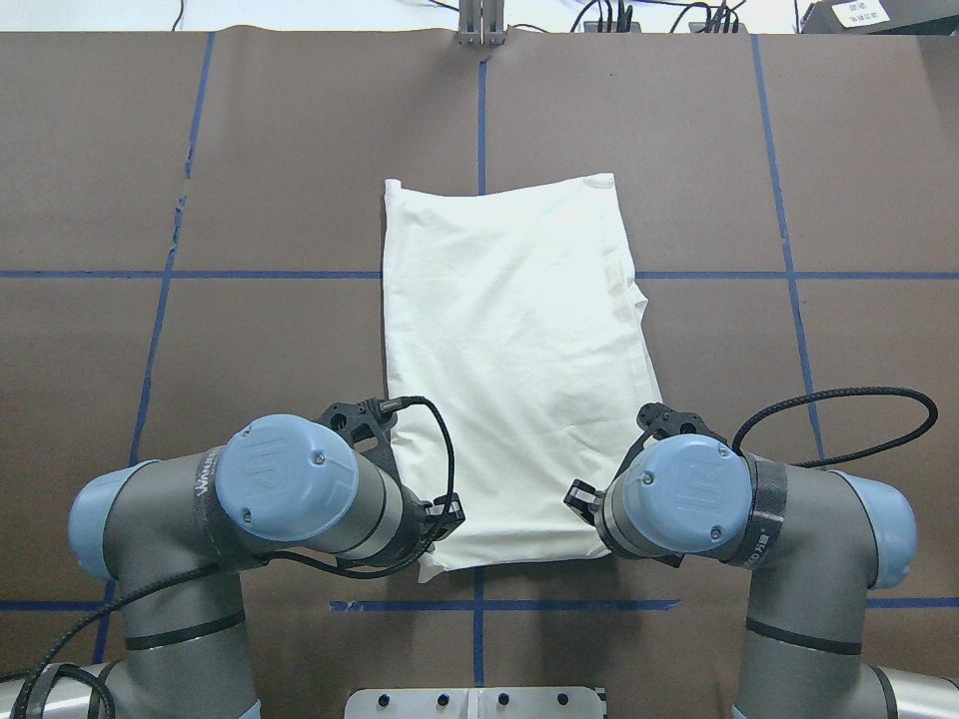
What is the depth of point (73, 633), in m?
0.74
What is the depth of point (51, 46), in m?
1.02
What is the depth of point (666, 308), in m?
0.89
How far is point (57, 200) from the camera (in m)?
0.93
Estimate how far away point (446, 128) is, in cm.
98.1
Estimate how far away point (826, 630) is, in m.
0.46
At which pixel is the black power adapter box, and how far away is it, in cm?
(838, 17), 110.5 cm
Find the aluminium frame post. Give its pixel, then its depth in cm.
(480, 23), 99.1 cm
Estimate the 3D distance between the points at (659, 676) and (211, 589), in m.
0.49
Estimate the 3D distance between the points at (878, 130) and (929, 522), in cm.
54.3
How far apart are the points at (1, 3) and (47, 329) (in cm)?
72.1
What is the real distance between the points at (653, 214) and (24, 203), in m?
0.84
